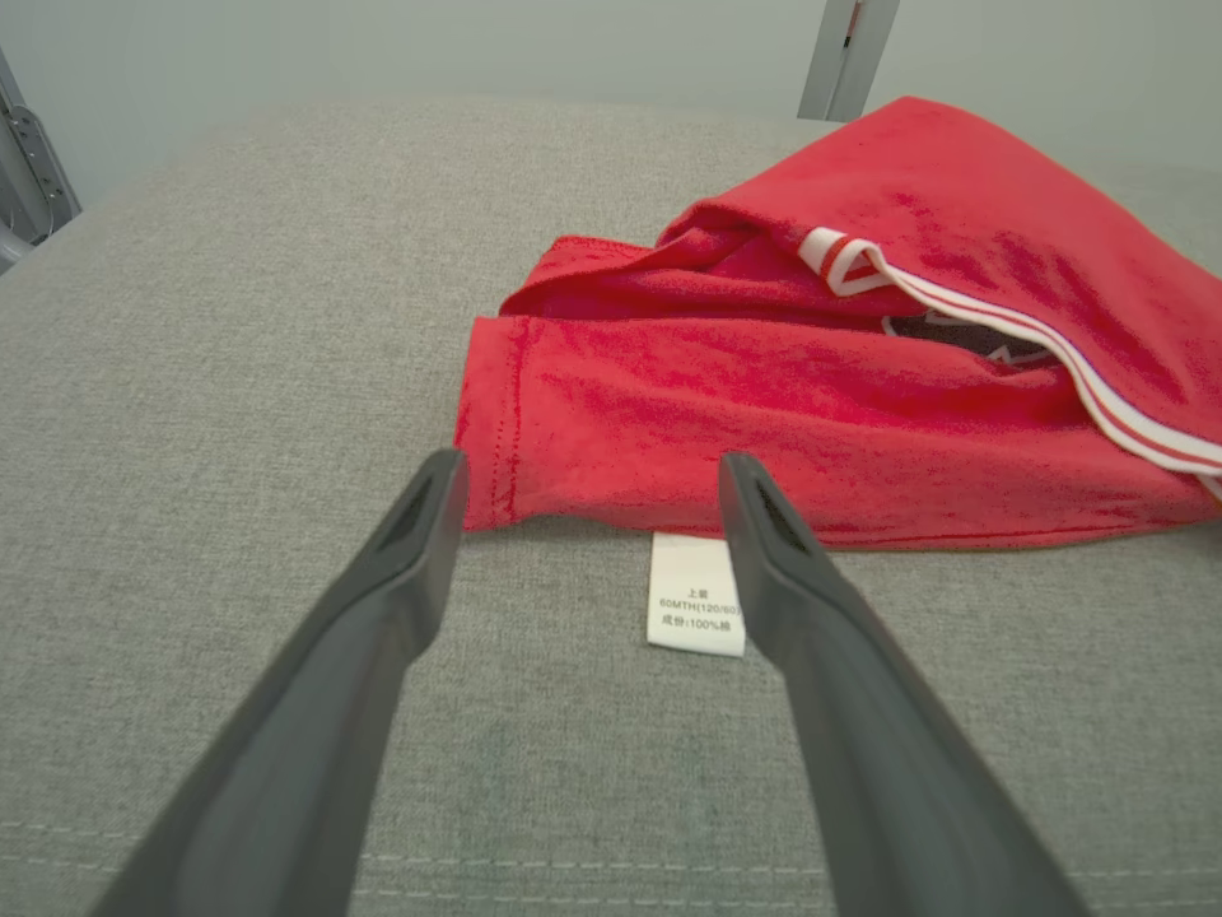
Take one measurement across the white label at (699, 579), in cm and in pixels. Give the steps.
True size ≈ 3.2 cm
Endpoints: (694, 651), (702, 539)
Size in pixels = √((702 - 694)² + (651 - 539)²) = 112 px
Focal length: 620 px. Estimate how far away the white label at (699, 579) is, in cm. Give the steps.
Depth = focal length · true size / size in pixels = 620 · 3.2 / 112 = 17.7 cm
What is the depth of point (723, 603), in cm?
16.9
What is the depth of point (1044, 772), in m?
0.152
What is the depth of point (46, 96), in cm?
76.5
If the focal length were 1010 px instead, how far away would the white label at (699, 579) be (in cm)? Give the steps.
Depth = focal length · true size / size in pixels = 1010 · 3.2 / 112 = 28.9 cm
